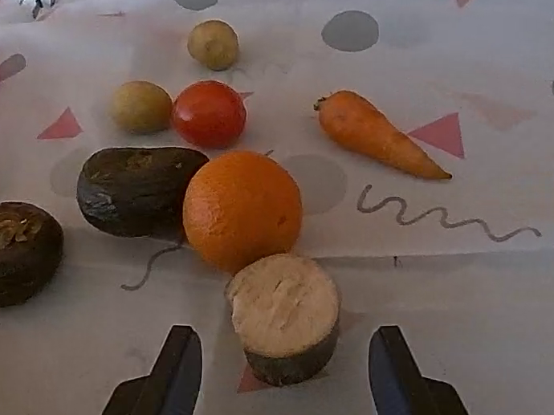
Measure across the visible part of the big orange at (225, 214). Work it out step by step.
True span ≈ 3.8 cm
Endpoints: (184, 231), (297, 185)
Apparent span = sqrt((297 - 184)^2 + (231 - 185)^2) = 122 px
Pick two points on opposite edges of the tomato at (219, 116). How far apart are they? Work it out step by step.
True span ≈ 3.1 cm
Endpoints: (173, 105), (245, 123)
Apparent span = sqrt((245 - 173)^2 + (123 - 105)^2) = 74 px
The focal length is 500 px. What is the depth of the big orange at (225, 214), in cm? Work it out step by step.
Depth = focal length * true span / apparent span = 500 * 3.8 / 122 = 15.6 cm
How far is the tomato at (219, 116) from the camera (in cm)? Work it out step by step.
Depth = focal length * true span / apparent span = 500 * 3.1 / 74 = 20.9 cm
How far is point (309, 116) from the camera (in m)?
0.215
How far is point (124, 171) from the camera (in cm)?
17.1
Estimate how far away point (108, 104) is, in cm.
23.6
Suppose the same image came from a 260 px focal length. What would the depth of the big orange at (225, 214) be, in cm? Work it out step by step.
Depth = focal length * true span / apparent span = 260 * 3.8 / 122 = 8.1 cm
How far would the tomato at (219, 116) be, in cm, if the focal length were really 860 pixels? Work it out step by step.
Depth = focal length * true span / apparent span = 860 * 3.1 / 74 = 36.0 cm
